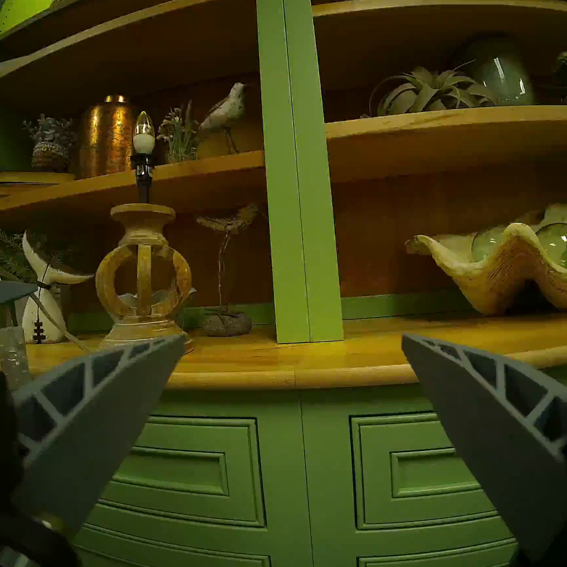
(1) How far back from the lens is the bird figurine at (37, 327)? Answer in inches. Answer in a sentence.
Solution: Seen from the camera, the bird figurine at (37, 327) lies at a depth of 22.7 inches.
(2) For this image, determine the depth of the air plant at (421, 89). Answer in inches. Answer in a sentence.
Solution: The depth of the air plant at (421, 89) is 22.0 inches.
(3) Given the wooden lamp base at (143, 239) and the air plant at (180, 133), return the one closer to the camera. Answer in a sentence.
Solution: When the wooden lamp base at (143, 239) and the air plant at (180, 133) are compared by distance to the camera, the closer is the wooden lamp base.
